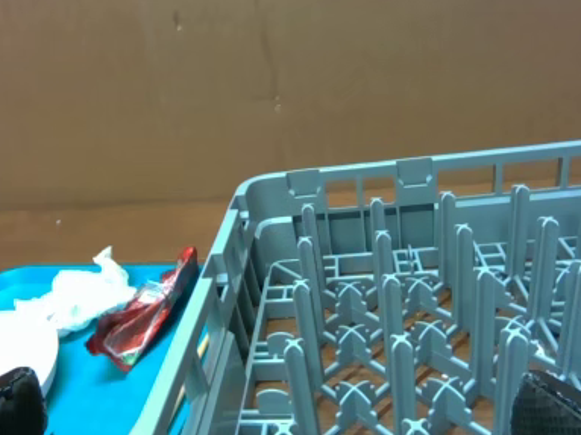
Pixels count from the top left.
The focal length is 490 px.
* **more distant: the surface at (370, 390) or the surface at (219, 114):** surface at (219, 114)
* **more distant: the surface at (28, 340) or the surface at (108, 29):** surface at (108, 29)
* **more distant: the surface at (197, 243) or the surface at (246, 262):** surface at (197, 243)
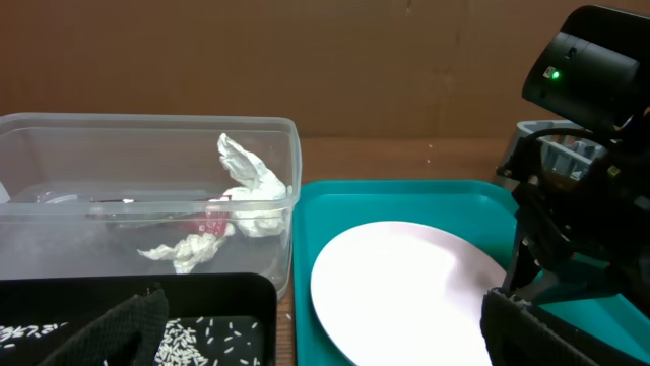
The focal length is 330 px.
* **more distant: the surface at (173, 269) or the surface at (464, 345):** surface at (173, 269)
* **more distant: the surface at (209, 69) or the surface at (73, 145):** surface at (209, 69)
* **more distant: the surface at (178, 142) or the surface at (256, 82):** surface at (256, 82)
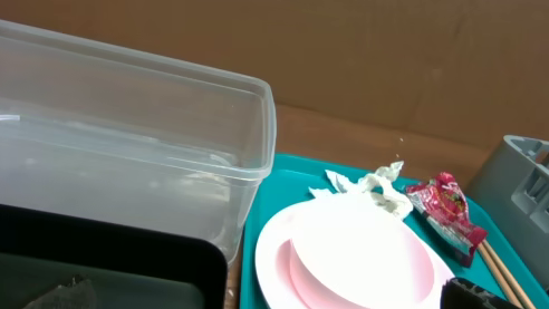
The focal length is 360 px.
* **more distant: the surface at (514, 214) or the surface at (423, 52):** surface at (423, 52)
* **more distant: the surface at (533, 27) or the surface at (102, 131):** surface at (533, 27)
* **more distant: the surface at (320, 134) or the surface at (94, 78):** surface at (320, 134)
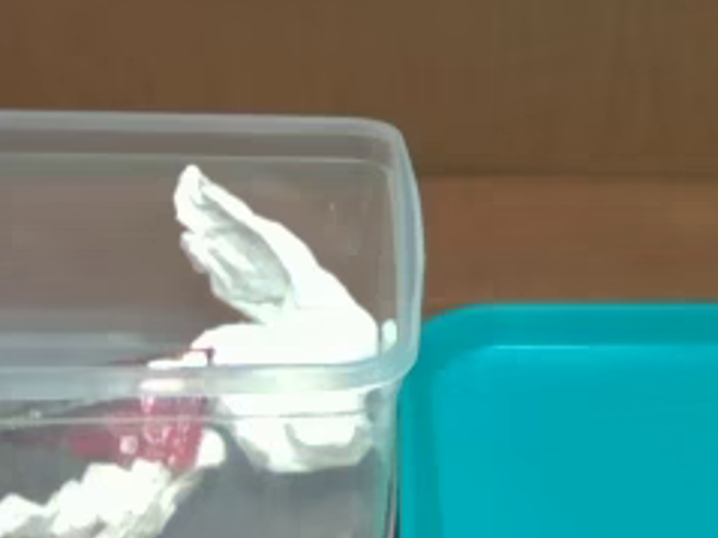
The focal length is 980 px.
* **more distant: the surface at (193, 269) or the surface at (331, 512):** surface at (193, 269)
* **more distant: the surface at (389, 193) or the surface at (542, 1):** surface at (542, 1)
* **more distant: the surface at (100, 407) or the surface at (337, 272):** surface at (337, 272)
